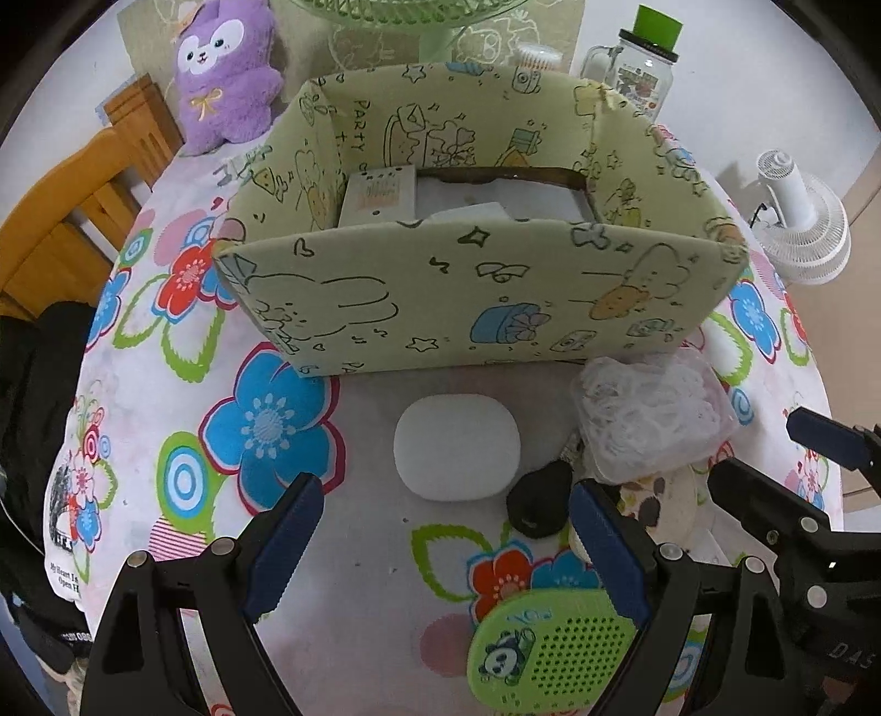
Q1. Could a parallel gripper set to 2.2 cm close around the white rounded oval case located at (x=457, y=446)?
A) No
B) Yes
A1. A)

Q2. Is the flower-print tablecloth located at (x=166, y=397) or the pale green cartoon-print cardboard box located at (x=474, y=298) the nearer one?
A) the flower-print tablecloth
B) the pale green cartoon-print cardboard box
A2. B)

